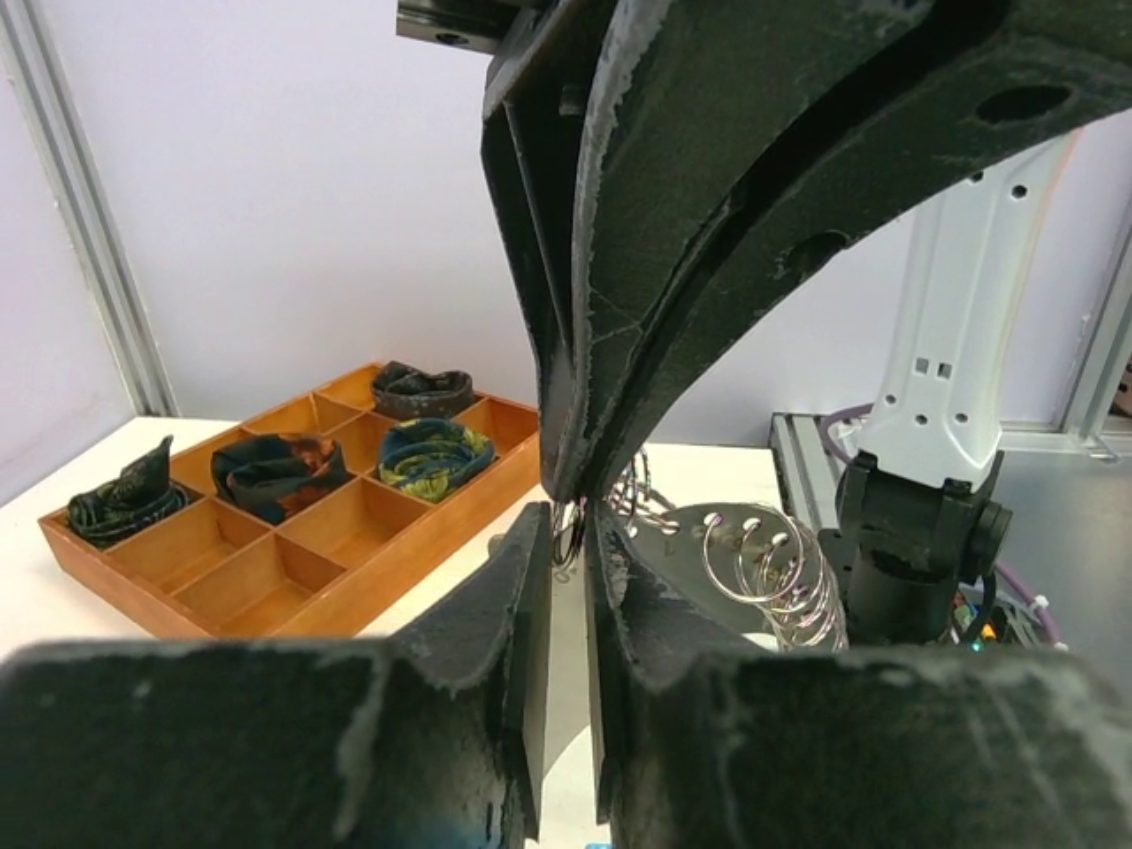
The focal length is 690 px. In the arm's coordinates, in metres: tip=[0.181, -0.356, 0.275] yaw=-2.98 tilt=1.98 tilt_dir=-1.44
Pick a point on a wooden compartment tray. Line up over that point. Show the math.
Wooden compartment tray: at (214, 570)
Where the gripper would land: (565, 512)
Error right in the picture ≈ -0.254 m
Error up in the picture ≈ 0.249 m (measured in the arm's xy plane; from this camera angle, the point appears below the landing spot)
Picture right, in the arm's axes = (cos(yaw), sin(yaw)) = (cos(-2.98), sin(-2.98)) = (-0.987, -0.161)
Picture up, in the arm's axes = (-sin(yaw), cos(yaw)) = (0.161, -0.987)
Move = error right × picture right + error up × picture up = -0.254 × (-0.987, -0.161) + 0.249 × (0.161, -0.987) = (0.291, -0.205) m
Goal = tip + move = (0.181, -0.356) + (0.291, -0.205) = (0.472, -0.561) m
Distance to move = √(0.291² + (-0.205)²) = 0.356 m
Lined up to begin with (within 0.02 m)? 0.356 ≥ 0.02, so no
